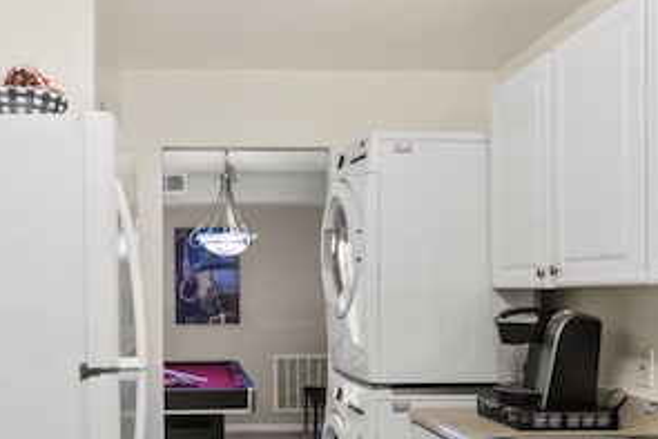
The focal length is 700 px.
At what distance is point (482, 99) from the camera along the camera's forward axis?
4.07 metres

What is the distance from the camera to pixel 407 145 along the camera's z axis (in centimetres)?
297

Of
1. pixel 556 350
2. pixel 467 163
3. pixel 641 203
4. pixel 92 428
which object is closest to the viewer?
pixel 92 428

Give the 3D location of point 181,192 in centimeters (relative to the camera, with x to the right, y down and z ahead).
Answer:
(-142, -25, 664)

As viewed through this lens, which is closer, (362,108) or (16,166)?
(16,166)

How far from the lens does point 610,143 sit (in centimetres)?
222

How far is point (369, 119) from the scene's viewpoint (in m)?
3.95

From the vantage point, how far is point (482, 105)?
13.3 ft

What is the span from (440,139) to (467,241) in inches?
16.9

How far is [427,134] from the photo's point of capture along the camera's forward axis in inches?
119

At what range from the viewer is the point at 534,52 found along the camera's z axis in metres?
3.77

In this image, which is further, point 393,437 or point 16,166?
point 393,437

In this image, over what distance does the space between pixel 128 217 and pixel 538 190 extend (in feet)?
4.89

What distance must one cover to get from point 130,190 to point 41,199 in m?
1.07

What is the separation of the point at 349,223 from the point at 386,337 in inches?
20.7

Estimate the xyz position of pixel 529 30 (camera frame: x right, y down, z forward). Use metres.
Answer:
(0.89, -0.84, 3.56)

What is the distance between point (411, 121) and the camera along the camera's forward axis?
13.1 ft

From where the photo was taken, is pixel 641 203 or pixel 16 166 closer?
pixel 16 166

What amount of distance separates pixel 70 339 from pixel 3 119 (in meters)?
0.54

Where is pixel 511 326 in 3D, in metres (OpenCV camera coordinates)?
(0.66, 0.41, 2.71)

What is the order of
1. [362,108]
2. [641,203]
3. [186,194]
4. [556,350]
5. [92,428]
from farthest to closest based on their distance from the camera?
[186,194] > [362,108] > [556,350] > [641,203] > [92,428]

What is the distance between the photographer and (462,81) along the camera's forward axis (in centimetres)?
407

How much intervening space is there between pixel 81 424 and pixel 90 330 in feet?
0.72
